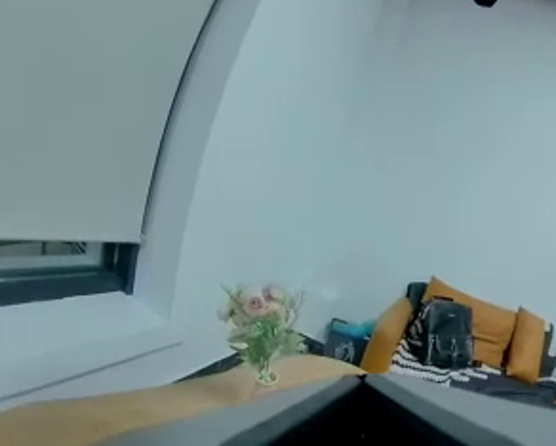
**Need to know how much deeper the point at column 435, row 77 is than the point at column 185, row 197. Report lengths in mm. No need to be exact. Tell me briefly.**
By about 448 mm.

**More than 1200 mm between the camera and the point at column 265, row 16? Write 1 for yes and 0 for no.**
0

**Please report the distance between the lens and the point at column 374, row 103. Report lengths in mm. No need to be exact. Tell me briefly.**
Around 1563 mm.

**Find the distance between the point at column 248, row 92 and the camera. Report lengths in mm. No need to be exact. Answer in a sentence.**
The point at column 248, row 92 sits about 948 mm away.

